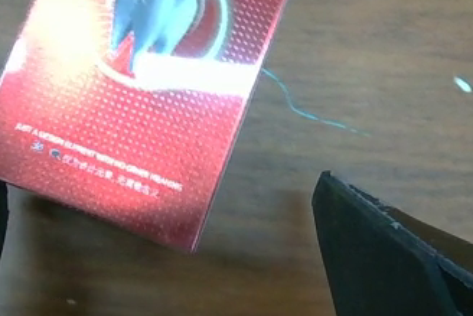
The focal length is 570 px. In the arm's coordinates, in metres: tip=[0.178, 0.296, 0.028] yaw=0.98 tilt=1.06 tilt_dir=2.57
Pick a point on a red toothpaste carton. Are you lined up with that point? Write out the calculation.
Red toothpaste carton: pixel (116, 113)
Where the gripper would land if lowered straight down: (159, 191)
Offset right in the picture ≈ -0.009 m
Offset up in the picture ≈ 0.017 m
Picture right, in the arm's axes = (cos(yaw), sin(yaw)) = (cos(0.98), sin(0.98)) = (0.557, 0.830)
Picture up, in the arm's axes = (-sin(yaw), cos(yaw)) = (-0.830, 0.557)
Move = offset right · picture right + offset up · picture up = -0.009 · (0.557, 0.830) + 0.017 · (-0.830, 0.557) = (-0.019, 0.002) m
New position = tip + move = (0.178, 0.296) + (-0.019, 0.002) = (0.159, 0.298) m
Distance to move = √((-0.019)² + 0.002²) = 0.019 m
Lined up (within 0.02 m)? 0.019 < 0.02, so yes
